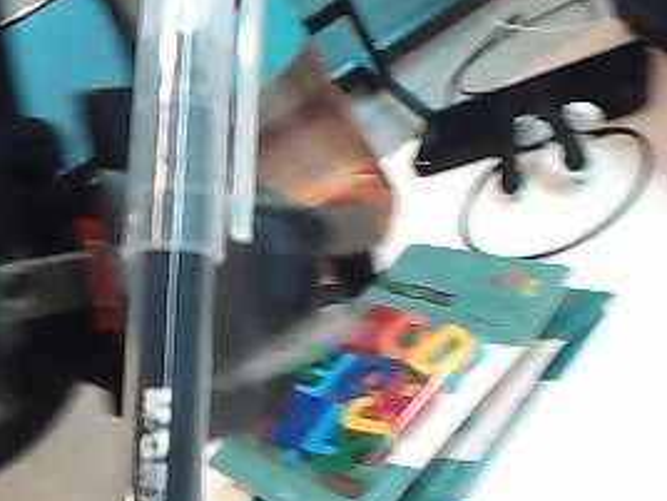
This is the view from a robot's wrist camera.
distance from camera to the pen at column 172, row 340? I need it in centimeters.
~10 centimeters.

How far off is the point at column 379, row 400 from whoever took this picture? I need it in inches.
~22 inches.

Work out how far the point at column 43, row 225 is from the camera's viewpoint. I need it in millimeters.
~203 millimeters.

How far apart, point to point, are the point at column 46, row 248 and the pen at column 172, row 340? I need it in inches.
~4 inches.

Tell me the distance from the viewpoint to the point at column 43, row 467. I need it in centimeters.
~226 centimeters.

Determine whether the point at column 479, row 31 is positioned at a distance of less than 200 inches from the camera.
Yes.

